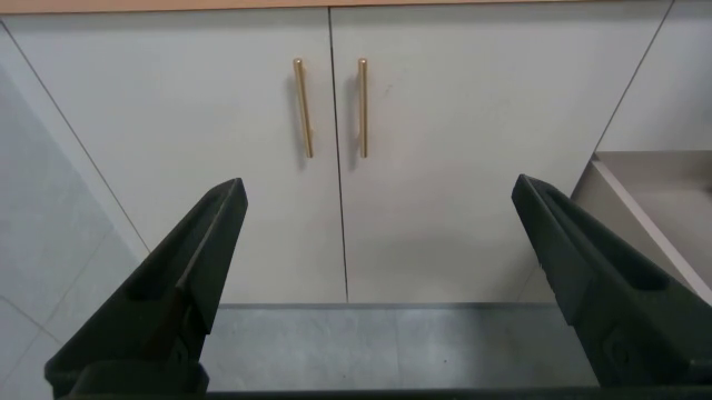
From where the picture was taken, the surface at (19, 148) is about 50.8 centimeters away.
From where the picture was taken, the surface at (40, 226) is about 54.1 centimeters away.
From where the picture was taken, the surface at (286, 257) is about 75.1 centimeters away.
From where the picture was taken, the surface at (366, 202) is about 64.5 centimeters away.
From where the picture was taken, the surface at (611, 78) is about 48.2 centimeters away.
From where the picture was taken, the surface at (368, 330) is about 92.6 centimeters away.
